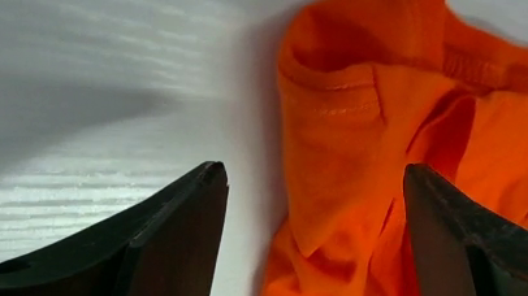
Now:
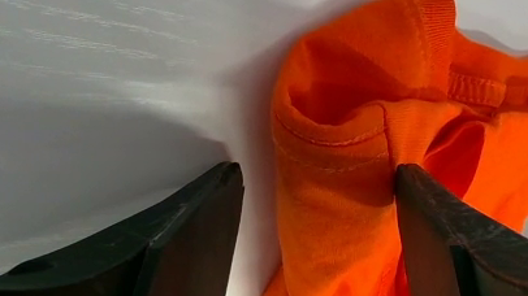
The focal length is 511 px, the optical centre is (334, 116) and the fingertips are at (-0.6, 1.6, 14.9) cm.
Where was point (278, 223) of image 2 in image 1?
[285, 168]
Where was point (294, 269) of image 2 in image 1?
[297, 207]
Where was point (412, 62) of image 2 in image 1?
[404, 34]
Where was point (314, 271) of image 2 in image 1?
[313, 208]
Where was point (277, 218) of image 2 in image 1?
[284, 163]
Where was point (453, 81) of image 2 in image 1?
[452, 60]
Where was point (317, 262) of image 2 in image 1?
[316, 198]
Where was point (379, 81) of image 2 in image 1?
[374, 47]
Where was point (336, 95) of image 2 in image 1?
[334, 57]
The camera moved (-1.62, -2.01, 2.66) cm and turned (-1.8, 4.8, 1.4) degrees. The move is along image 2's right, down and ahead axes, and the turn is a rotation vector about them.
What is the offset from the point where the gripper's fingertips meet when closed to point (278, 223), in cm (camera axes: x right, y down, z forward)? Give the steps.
In image 1: (285, 168)
Lens distortion: small
Without the rotation = (285, 168) rotated by (1.8, -4.8, -1.4) degrees = (243, 154)
Shift in y = 154 - 223 = -69 px
Pixels from centre = 154 - 116 = 38 px
Depth = (focal length * move down - pixels from centre * move ahead) / shift = (511 * (-2.01) - 38 * 2.66) / (-69) = (-1027.11 - 101.08) / (-69) = -1128.19 / (-69) = 16.4 cm
Right of the camera = (x - centre x) * depth / focal length = (278 - 334) * 16.4 / 511 = -1.8 cm
Down from the camera = (y - centre y) * depth / focal length = (223 - 116) * 16.4 / 511 = 3.4 cm
Offset = (right, down, depth) - fingertips = (-1.8, 3.4, 16.4) - (-0.6, 1.6, 14.9) = (-1.2, 1.8, 1.5) cm
Between the fingers? no
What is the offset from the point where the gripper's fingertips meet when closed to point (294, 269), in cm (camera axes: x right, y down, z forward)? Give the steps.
In image 1: (297, 207)
Lens distortion: small
Without the rotation = (297, 207) rotated by (1.8, -4.8, -1.4) degrees = (256, 193)
Shift in y = 193 - 269 = -76 px
Pixels from centre = 193 - 116 = 77 px
Depth = (focal length * move down - pixels from centre * move ahead) / shift = (511 * (-2.01) - 77 * 2.66) / (-76) = (-1027.11 - 204.82) / (-76) = -1231.93 / (-76) = 16.2 cm
Right of the camera = (x - centre x) * depth / focal length = (294 - 334) * 16.2 / 511 = -1.3 cm
Down from the camera = (y - centre y) * depth / focal length = (269 - 116) * 16.2 / 511 = 4.9 cm
Offset = (right, down, depth) - fingertips = (-1.3, 4.9, 16.2) - (-0.6, 1.6, 14.9) = (-0.7, 3.3, 1.3) cm
Between the fingers? no
